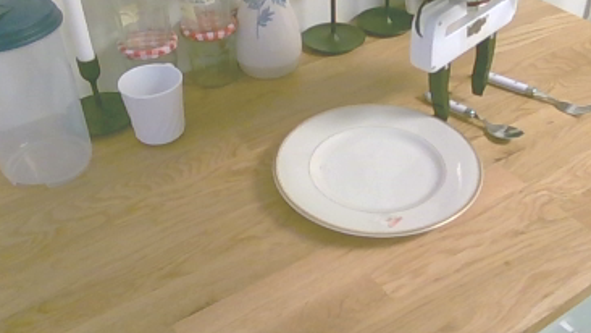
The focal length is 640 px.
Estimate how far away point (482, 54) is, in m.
0.886
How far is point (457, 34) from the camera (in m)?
0.795
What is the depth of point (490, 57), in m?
0.892
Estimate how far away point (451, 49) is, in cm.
79.6
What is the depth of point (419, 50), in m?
0.776
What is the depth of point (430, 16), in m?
0.755
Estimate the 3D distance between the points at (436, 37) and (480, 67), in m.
0.162
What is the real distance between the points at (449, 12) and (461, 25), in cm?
4.0
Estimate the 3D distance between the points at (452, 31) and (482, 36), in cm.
7.2
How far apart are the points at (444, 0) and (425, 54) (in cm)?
6.9
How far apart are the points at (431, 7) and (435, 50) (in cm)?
5.2
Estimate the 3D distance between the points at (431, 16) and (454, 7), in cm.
3.7
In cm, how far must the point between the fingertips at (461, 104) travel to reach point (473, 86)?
4.1
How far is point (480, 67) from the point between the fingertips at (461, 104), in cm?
5.9
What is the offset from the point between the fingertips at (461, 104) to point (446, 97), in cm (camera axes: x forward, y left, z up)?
-5.8, 3.2, 0.5
